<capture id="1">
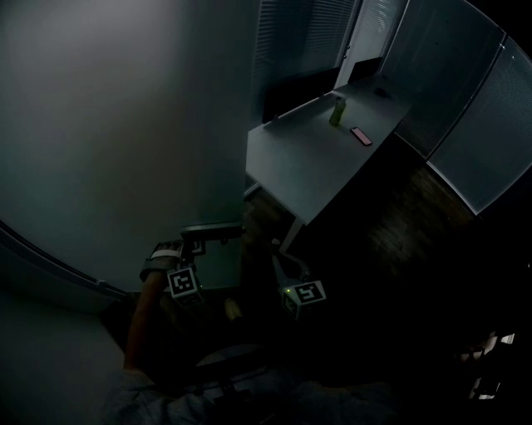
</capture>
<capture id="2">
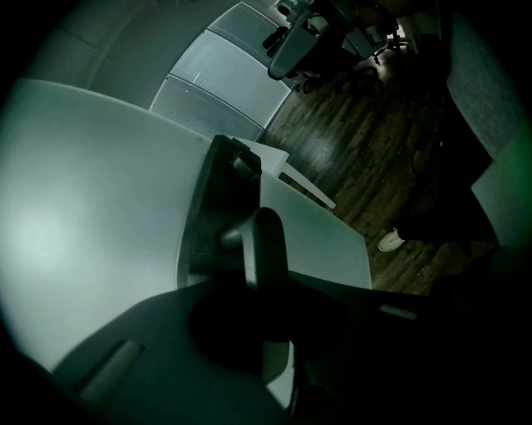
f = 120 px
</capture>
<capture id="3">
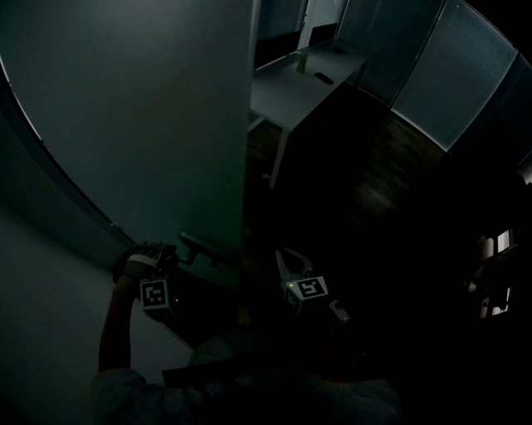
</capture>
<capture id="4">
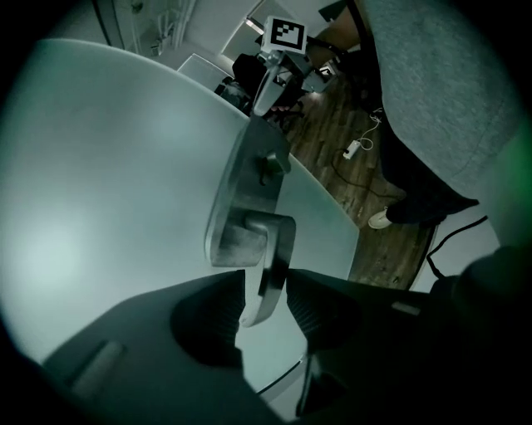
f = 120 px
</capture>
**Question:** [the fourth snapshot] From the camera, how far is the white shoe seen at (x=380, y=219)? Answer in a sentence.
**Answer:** Along the camera's viewing axis, the white shoe seen at (x=380, y=219) is 65 centimeters out.

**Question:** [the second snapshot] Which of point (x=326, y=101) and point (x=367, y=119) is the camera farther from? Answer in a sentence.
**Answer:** For point (x=326, y=101) versus point (x=367, y=119), the deeper object is point (x=326, y=101).

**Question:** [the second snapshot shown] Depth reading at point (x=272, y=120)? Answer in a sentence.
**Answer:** Point (x=272, y=120) is at a depth of 224 centimeters.

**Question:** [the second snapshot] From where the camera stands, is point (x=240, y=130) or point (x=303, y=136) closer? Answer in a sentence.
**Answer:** Point (x=240, y=130) and point (x=303, y=136) differ in depth, and the closer of them is point (x=303, y=136).

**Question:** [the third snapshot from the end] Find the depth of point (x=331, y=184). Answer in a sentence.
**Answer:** Looking through the camera, point (x=331, y=184) is about 103 centimeters away.

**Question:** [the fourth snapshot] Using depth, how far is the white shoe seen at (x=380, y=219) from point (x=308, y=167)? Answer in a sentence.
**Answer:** The straight-line distance between the white shoe seen at (x=380, y=219) and point (x=308, y=167) is 84 centimeters.

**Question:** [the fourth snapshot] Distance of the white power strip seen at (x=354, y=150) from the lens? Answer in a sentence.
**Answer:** The depth at the white power strip seen at (x=354, y=150) is 89 centimeters.

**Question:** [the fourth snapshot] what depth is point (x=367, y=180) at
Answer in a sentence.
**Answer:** Point (x=367, y=180) lies at roughly 80 centimeters from the camera.

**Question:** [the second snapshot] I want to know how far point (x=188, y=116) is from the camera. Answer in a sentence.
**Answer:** The distance from the camera to point (x=188, y=116) comes out to 167 centimeters.

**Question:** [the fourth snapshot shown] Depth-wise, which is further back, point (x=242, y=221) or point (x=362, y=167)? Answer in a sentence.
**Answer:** Seen from the camera, of point (x=242, y=221) and point (x=362, y=167) the further one is point (x=362, y=167).

